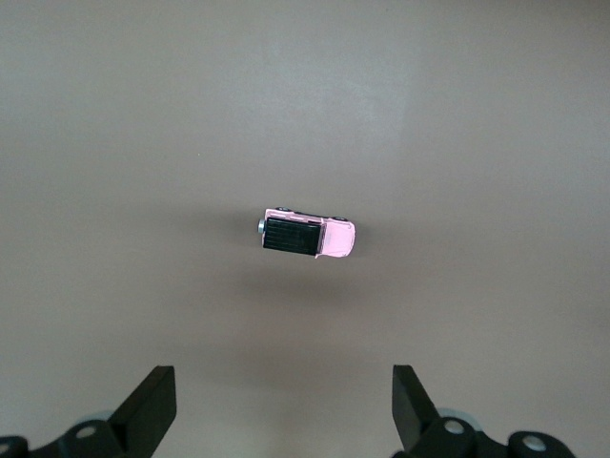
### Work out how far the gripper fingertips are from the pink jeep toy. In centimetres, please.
32.0 cm

